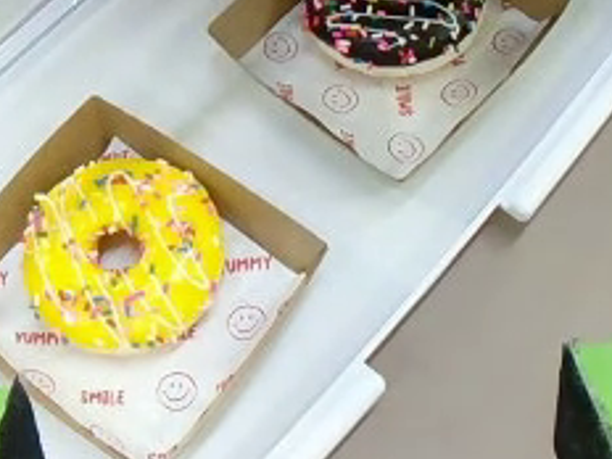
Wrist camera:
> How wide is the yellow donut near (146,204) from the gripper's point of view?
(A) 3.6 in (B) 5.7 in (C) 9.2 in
(A)
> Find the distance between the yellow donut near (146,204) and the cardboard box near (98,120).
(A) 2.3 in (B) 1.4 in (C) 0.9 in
(A)
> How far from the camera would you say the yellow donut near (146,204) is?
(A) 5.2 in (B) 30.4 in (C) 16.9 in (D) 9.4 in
(C)
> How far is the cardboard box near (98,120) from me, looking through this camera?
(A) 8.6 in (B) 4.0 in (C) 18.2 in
(C)
